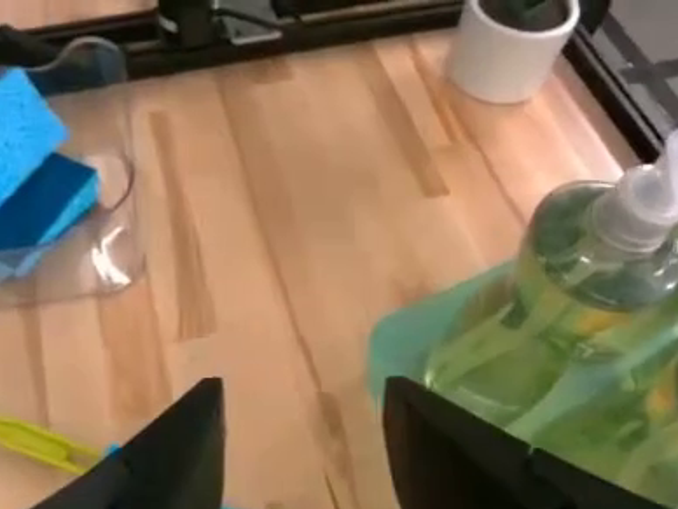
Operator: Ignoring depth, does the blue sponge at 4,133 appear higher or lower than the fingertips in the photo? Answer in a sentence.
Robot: In the photo, the blue sponge at 4,133 appears higher than the fingertips.
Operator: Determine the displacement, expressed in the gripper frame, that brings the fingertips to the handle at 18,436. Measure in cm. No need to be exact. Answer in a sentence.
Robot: The end effector reaches the handle at 18,436 with its fingertips after moving 17 cm left, 15 cm down and 23 cm forward.
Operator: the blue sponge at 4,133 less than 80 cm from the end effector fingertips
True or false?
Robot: true
